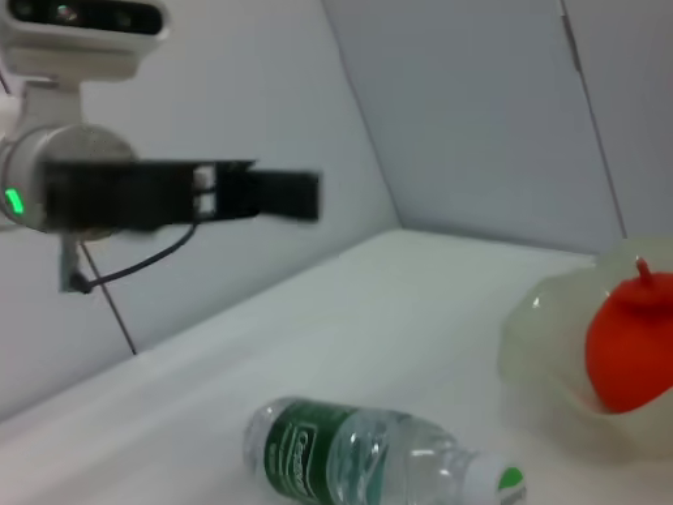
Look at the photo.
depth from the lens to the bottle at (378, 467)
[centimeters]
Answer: roughly 40.5 centimeters
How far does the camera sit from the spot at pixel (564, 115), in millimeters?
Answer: roughly 644 millimeters
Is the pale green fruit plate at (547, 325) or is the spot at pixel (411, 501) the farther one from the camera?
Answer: the pale green fruit plate at (547, 325)
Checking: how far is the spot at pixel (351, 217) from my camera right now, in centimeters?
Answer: roughly 99.6 centimeters
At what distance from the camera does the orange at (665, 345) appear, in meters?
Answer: roughly 0.422 meters
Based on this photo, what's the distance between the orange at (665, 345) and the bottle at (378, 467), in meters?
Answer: roughly 0.166 meters
